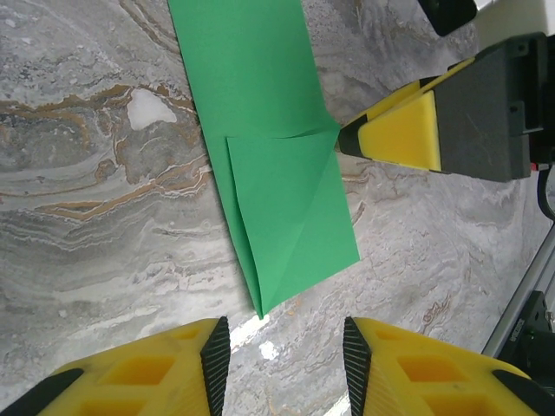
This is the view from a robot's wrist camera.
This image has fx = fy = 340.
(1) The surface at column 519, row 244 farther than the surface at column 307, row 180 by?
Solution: 23.5 cm.
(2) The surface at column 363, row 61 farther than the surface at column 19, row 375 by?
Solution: 14.5 cm.
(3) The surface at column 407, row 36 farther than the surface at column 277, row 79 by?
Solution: 10.4 cm.
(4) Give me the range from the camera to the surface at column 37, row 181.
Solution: 12.3 cm.
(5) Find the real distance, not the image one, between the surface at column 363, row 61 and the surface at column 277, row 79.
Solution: 9.4 cm.
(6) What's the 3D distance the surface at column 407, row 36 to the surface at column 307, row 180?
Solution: 19.7 cm.
